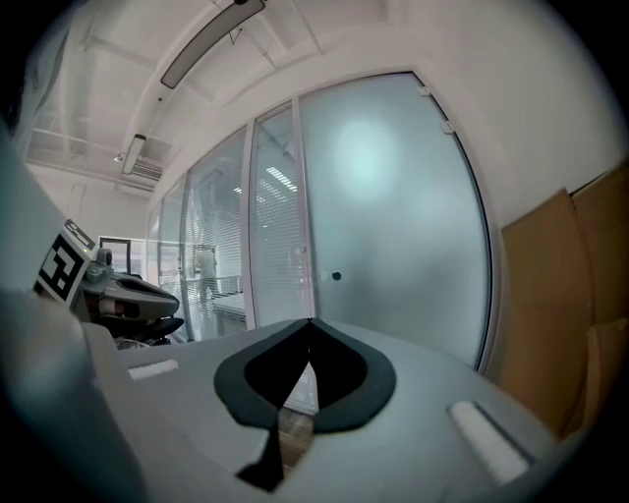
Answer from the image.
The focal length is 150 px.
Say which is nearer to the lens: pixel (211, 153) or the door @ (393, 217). door @ (393, 217)
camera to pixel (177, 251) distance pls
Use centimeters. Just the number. 134.1
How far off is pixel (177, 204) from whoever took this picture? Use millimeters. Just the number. 1430
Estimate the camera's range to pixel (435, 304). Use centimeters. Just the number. 51.1
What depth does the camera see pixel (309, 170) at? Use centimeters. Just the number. 77.2
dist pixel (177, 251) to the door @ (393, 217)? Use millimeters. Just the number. 2050
